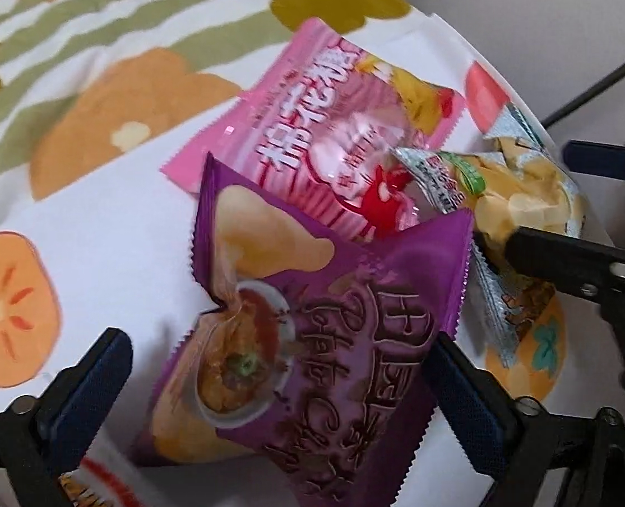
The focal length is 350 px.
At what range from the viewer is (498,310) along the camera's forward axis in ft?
0.43

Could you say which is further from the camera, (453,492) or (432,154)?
(453,492)

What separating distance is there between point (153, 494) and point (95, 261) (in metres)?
0.12

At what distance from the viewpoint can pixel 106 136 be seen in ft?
1.12

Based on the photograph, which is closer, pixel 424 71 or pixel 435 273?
pixel 435 273

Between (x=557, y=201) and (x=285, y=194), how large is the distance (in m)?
0.12

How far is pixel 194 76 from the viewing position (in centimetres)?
37.9

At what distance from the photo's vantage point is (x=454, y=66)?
21.7 cm

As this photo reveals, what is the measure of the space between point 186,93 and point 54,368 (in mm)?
357

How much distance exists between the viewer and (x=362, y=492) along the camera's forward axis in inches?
3.30

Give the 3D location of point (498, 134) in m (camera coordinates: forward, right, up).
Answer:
(0.161, 0.104, 0.063)

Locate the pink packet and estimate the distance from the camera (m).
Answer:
(322, 128), 0.128 m

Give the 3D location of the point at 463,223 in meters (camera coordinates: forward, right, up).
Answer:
(0.097, 0.046, 0.009)

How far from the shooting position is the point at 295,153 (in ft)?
0.42

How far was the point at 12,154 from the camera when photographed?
0.952 ft

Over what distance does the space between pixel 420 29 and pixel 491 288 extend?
214mm

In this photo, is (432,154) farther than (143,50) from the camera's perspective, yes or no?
No

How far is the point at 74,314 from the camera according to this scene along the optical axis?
137 mm

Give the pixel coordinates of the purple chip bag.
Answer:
[316, 336]
